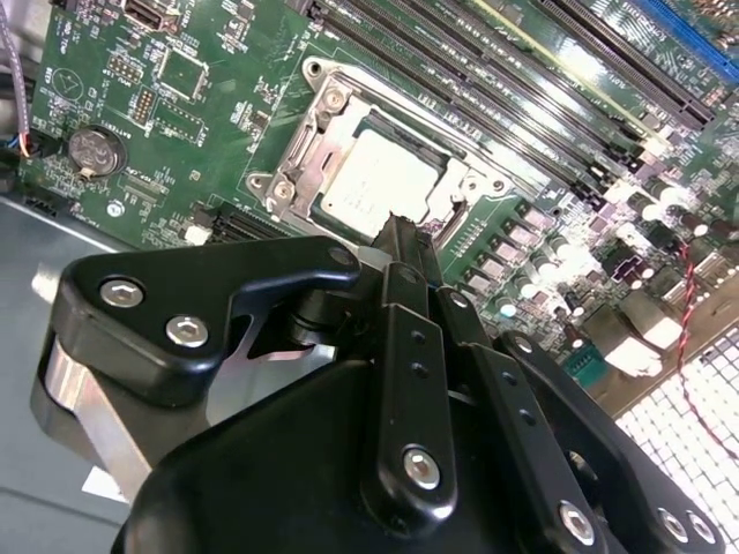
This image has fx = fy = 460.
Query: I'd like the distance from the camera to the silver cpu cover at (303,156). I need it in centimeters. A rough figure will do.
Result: About 19 centimeters
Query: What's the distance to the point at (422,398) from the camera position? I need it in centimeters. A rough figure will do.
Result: About 8 centimeters
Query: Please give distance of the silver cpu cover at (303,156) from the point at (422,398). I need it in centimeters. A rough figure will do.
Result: About 14 centimeters
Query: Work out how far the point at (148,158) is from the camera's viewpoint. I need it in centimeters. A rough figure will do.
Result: About 20 centimeters
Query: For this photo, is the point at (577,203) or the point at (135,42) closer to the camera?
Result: The point at (135,42)
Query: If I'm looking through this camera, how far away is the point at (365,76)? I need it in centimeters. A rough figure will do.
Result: About 18 centimeters
